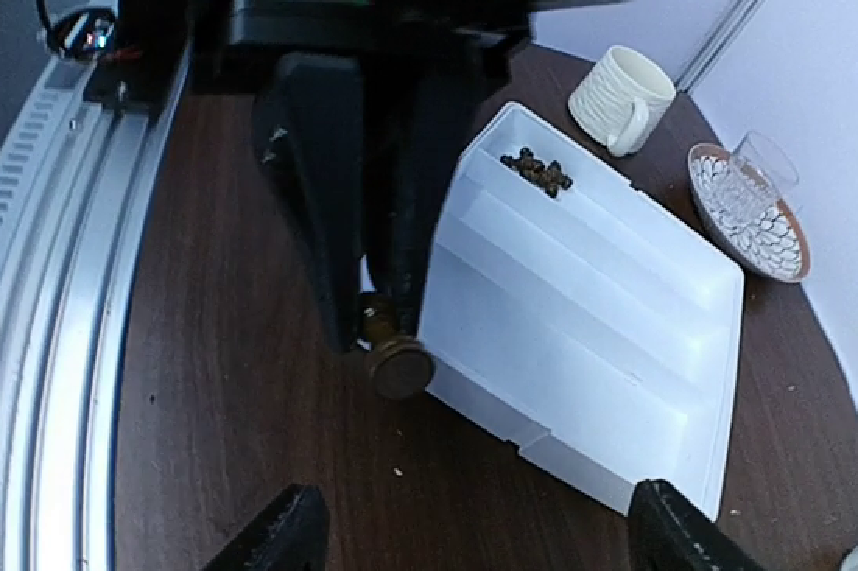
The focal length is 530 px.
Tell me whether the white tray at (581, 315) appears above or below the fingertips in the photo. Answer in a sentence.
The white tray at (581, 315) appears above the fingertips in the photo.
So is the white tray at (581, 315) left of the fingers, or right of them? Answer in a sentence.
Relative to my fingers, the white tray is on my right.
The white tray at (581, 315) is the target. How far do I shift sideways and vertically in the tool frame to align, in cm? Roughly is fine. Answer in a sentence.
Aligning the claw with the white tray at (581, 315) in gripper coordinates takes 8 cm to the right and 13 cm down.
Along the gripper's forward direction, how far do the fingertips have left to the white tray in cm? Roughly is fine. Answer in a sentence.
The axial distance from the jaws to the white tray is 27 cm.
